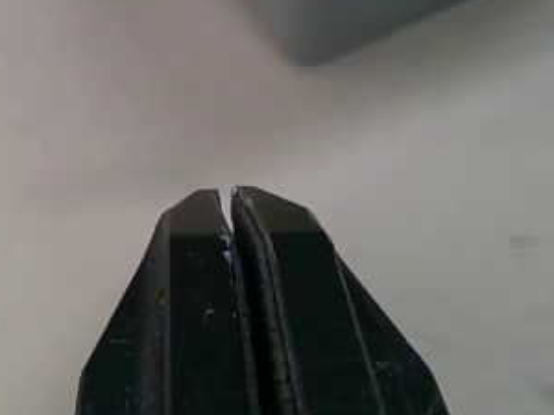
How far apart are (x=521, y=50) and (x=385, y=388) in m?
0.086

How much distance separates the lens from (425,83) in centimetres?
12.8

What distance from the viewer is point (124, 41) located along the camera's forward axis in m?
0.128

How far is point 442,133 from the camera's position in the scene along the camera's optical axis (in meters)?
0.123

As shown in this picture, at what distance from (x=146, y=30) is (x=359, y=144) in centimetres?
4.4

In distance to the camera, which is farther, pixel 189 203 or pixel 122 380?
pixel 189 203

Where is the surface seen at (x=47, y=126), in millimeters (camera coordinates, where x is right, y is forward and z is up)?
(-39, 120, 14)

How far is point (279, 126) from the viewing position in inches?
4.83

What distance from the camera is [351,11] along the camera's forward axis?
12.3 centimetres

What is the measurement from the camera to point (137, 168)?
0.385 feet

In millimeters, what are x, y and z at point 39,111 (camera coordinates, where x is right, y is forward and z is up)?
(-41, 121, 17)

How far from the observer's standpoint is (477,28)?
0.134 metres

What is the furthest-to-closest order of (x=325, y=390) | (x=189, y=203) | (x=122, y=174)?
(x=122, y=174) > (x=189, y=203) > (x=325, y=390)

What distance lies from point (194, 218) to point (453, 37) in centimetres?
7.0

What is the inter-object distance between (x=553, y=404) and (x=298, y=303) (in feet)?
0.175

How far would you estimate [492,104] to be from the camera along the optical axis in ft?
0.414

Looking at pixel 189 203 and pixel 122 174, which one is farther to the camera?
pixel 122 174

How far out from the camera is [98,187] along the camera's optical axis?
115mm

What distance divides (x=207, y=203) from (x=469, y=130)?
0.168ft

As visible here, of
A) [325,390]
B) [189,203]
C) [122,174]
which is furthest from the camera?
[122,174]

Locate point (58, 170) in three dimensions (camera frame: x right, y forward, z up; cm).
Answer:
(-3.6, 11.6, 0.6)

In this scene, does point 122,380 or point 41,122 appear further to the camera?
point 41,122

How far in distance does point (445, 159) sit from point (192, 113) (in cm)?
4.2
